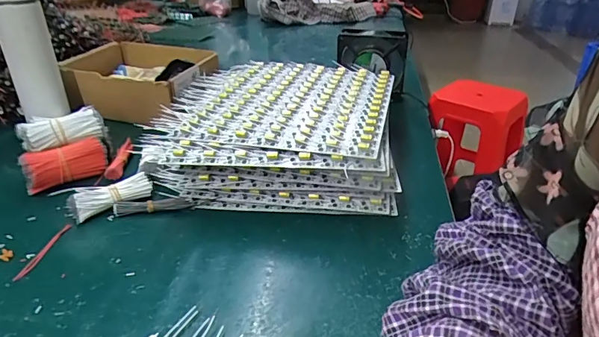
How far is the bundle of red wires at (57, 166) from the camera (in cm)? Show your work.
Endpoints: (23, 175), (107, 150)
Physical span ≈ 11.0 cm
Span in the image = √((107 - 23)² + (175 - 150)²) = 88 px
Focal length ≈ 430 px
Distance from the camera = focal length · physical span / span in the image = 430 · 11.0 / 88 = 53.8 cm
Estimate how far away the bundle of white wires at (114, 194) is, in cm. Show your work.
Endpoints: (68, 212), (151, 180)
Physical span ≈ 10.3 cm
Span in the image = √((151 - 68)² + (212 - 180)²) = 89 px
Distance from the camera = focal length · physical span / span in the image = 430 · 10.3 / 89 = 49.8 cm
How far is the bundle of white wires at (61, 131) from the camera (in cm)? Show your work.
Endpoints: (16, 136), (103, 121)
Physical span ≈ 11.4 cm
Span in the image = √((103 - 16)² + (136 - 121)²) = 88 px
Distance from the camera = focal length · physical span / span in the image = 430 · 11.4 / 88 = 55.7 cm
